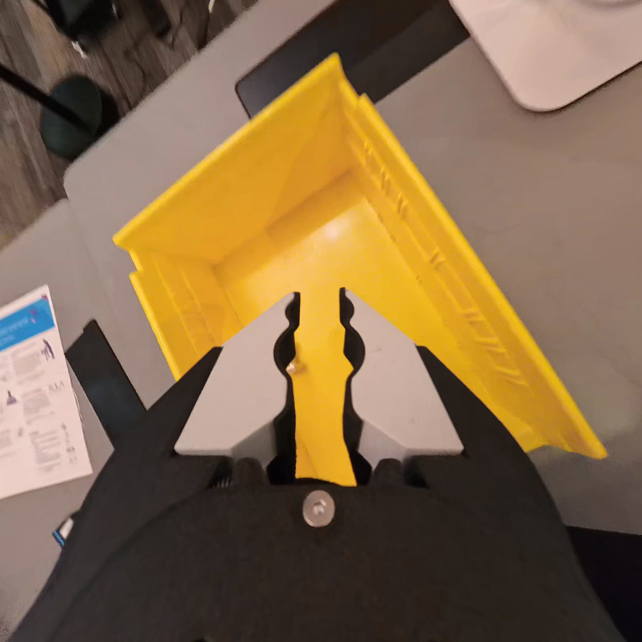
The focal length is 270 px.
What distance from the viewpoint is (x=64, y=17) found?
120.6cm

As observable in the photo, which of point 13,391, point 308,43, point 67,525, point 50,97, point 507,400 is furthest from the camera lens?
point 50,97

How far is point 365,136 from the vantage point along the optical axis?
0.621 feet

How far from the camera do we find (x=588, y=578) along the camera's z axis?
209mm

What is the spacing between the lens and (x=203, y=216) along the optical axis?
23.7cm

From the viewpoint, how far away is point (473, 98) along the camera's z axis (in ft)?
0.81

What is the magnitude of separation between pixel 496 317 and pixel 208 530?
17.0 cm

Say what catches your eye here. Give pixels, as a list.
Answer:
- bolt (294, 368)

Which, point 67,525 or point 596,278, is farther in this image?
point 67,525

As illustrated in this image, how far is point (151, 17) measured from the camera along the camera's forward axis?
116.1 centimetres

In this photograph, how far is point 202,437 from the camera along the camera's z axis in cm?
6.5

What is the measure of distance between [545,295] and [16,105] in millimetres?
2376

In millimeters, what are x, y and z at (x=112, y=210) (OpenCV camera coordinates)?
(-273, -144, 353)

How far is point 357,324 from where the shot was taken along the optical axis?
0.344 ft

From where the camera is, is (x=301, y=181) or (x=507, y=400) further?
(x=301, y=181)

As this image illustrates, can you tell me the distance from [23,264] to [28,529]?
1.307ft

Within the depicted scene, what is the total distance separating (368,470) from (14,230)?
6.771ft

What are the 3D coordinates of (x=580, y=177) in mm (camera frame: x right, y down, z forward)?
(217, -121, 226)
